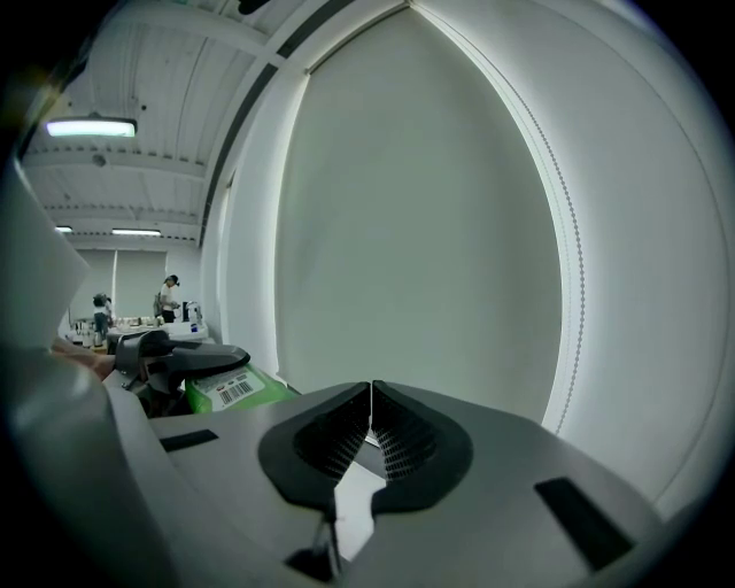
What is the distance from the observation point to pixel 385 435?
8.7 cm

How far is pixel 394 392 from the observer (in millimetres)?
87

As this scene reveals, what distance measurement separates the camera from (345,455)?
0.076 metres

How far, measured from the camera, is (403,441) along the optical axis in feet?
0.229

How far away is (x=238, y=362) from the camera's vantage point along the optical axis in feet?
0.439
